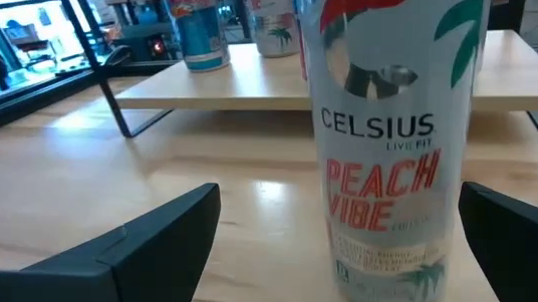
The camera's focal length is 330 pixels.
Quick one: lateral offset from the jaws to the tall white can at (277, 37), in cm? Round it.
left: 6

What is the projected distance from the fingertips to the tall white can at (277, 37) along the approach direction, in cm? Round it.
29

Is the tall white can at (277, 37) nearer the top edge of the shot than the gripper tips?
yes

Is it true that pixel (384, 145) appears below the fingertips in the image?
no

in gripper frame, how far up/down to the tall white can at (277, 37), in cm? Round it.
up: 4

